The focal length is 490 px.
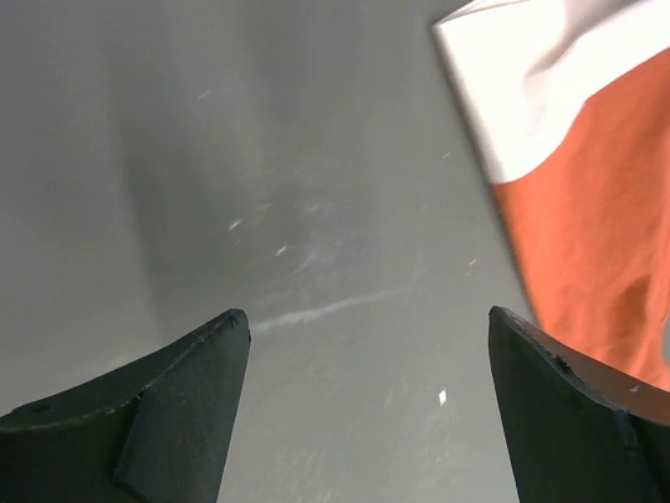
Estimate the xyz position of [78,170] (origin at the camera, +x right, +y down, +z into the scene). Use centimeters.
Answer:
(-7.8, -2.5, 15.3)

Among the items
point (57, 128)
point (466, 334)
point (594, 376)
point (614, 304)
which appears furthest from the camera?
point (614, 304)

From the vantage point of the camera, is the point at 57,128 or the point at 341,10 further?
the point at 341,10

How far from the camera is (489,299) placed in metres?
0.249

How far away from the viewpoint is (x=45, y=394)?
16.1cm

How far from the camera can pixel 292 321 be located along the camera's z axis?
19.8cm

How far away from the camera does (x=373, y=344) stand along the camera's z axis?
219mm

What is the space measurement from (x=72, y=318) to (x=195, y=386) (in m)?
0.077

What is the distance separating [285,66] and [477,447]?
0.735 ft

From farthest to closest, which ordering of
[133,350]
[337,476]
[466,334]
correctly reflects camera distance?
1. [466,334]
2. [337,476]
3. [133,350]

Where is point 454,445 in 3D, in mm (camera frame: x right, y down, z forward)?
(65, 106, 259)

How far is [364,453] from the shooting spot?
230mm

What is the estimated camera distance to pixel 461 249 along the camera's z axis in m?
0.232

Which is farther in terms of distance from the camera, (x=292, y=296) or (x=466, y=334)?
(x=466, y=334)

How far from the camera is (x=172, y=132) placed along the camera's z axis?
0.534ft

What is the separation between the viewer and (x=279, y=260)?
18.9 cm

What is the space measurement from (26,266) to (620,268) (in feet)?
0.984

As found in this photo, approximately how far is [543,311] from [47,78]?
24.6 centimetres

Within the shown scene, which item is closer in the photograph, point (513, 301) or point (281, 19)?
point (281, 19)

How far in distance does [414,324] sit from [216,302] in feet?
0.312

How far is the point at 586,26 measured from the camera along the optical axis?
0.237 metres

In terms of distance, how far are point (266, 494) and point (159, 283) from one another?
106mm

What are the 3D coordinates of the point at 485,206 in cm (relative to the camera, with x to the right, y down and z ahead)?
(7.4, -2.2, 23.4)
